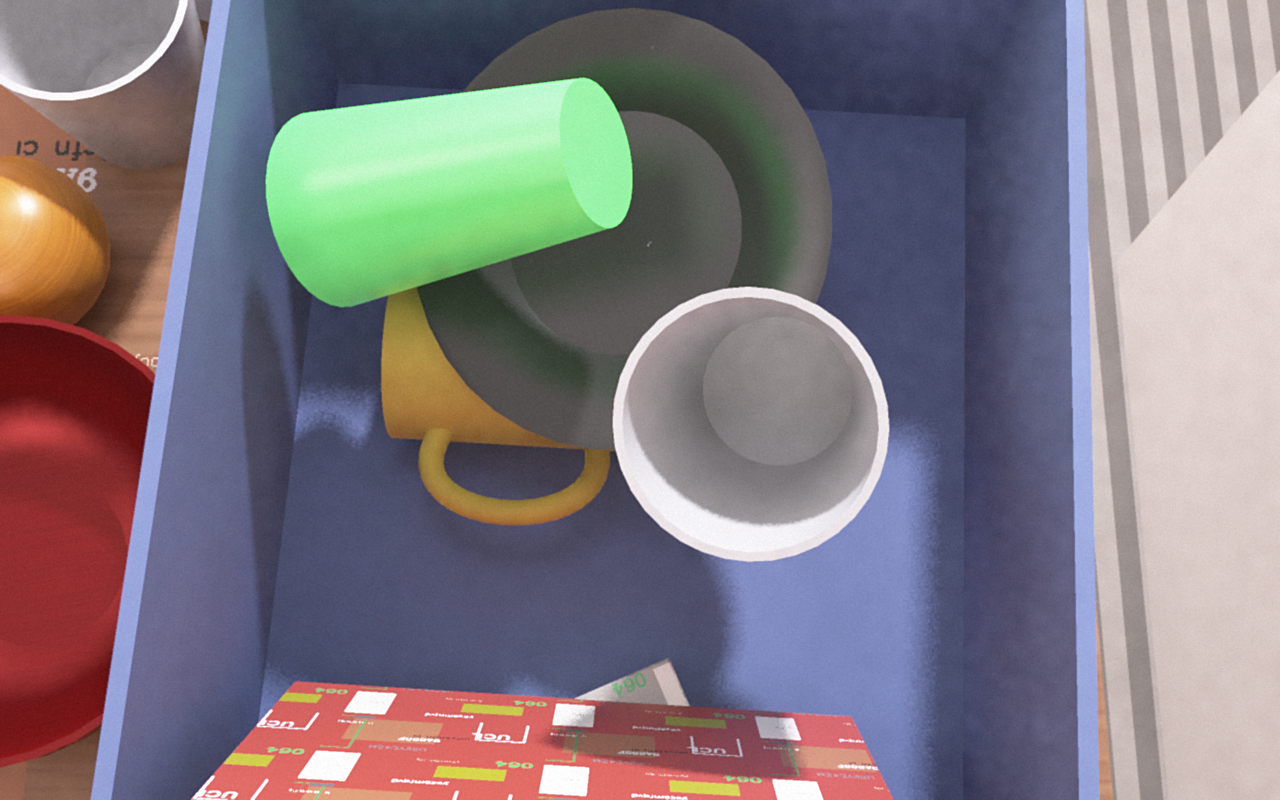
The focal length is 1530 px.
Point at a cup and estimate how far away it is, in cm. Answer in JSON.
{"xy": [443, 185], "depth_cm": 51.2}
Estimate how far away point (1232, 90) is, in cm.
160.3
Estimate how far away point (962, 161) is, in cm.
69.2
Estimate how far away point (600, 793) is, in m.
0.485
